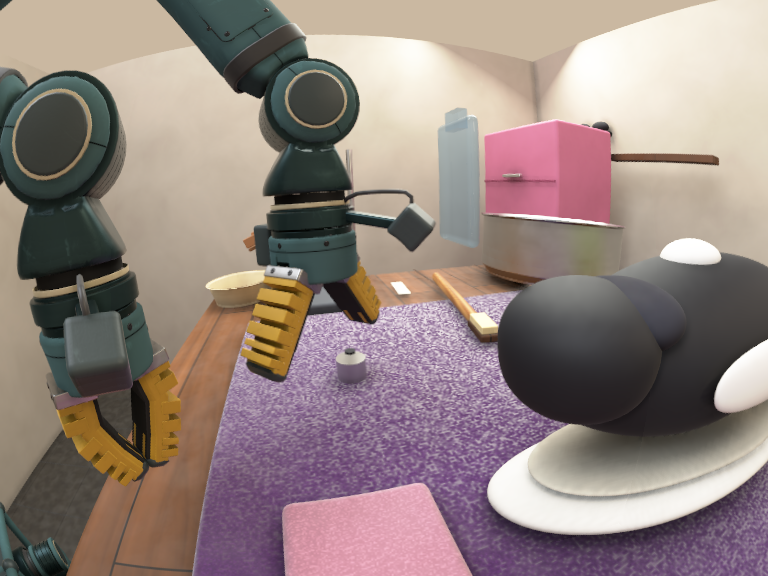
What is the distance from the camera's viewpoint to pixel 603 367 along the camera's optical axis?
0.136m

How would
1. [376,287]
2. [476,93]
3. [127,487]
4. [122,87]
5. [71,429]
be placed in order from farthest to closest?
1. [476,93]
2. [122,87]
3. [376,287]
4. [127,487]
5. [71,429]

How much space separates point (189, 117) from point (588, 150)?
1.940 metres

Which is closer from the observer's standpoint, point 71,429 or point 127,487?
point 71,429

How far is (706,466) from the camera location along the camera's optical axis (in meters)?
0.144

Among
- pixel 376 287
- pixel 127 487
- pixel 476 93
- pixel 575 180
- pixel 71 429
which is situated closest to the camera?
pixel 71 429

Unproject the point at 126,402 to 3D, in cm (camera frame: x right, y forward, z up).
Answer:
(-143.5, 149.7, -63.8)

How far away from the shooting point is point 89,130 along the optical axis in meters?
0.106

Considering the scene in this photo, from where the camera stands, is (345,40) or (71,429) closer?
(71,429)

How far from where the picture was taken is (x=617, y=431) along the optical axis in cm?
17.4

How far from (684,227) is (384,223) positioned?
1.597 meters

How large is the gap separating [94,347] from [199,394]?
1.210 ft

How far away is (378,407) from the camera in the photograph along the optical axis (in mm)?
355

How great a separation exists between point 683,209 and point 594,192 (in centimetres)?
44.7

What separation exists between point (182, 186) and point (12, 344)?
1.207m

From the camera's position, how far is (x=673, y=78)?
3.155 feet

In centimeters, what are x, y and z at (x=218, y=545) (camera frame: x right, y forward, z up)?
(-11.7, 17.9, -18.2)

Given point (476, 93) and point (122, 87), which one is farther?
point (476, 93)

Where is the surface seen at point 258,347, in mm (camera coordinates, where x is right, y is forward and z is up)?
(-89, 233, -42)

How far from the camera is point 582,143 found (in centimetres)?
119.6

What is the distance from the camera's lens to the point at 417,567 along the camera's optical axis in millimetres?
158

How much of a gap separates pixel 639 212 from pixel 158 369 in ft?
6.131

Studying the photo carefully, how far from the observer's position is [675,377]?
14.0cm
